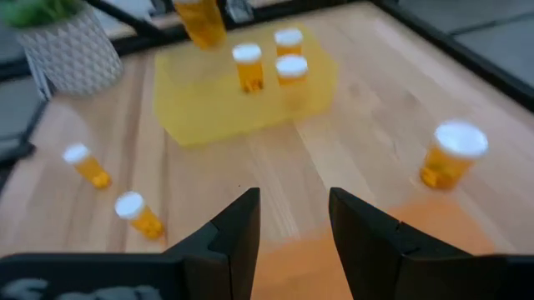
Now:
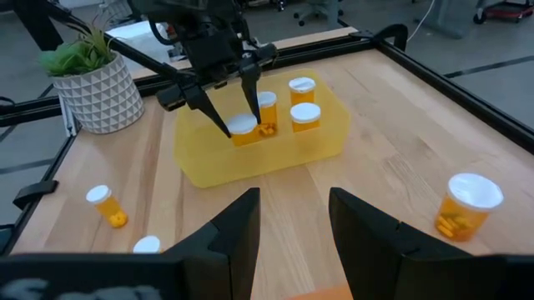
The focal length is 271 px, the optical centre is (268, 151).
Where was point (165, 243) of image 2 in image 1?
[151, 202]
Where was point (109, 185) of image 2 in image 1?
[90, 148]
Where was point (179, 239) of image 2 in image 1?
[165, 197]
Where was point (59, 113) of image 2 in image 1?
[29, 73]
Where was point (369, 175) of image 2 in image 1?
[356, 129]
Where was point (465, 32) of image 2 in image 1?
out of view
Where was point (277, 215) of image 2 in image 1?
[263, 171]
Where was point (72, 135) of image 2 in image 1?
[46, 97]
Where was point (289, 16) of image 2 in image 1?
out of view
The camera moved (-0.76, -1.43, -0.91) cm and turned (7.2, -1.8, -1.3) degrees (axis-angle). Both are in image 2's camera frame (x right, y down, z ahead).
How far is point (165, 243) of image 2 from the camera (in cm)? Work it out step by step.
Same point in image 1: (151, 202)
Lens distortion: small
Corrected for the turn = (151, 202) rotated by (-7.2, 1.8, 1.3) degrees = (156, 235)
Shift in x = 156 - 165 = -9 px, too small to triangulate
Estimated depth ≈ 33.6 cm
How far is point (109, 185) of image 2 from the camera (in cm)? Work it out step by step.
Same point in image 1: (90, 148)
Lens distortion: small
Corrected for the turn = (90, 148) rotated by (-7.2, 1.8, 1.3) degrees = (101, 178)
Shift in x = 101 - 109 = -8 px, too small to triangulate
Estimated depth ≈ 42.8 cm
